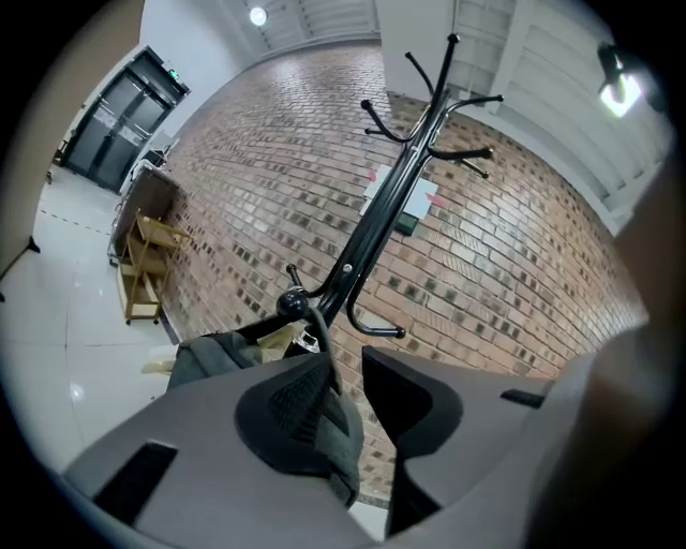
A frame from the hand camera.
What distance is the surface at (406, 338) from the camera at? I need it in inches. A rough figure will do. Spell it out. twenty-two inches
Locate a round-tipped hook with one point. (292, 303)
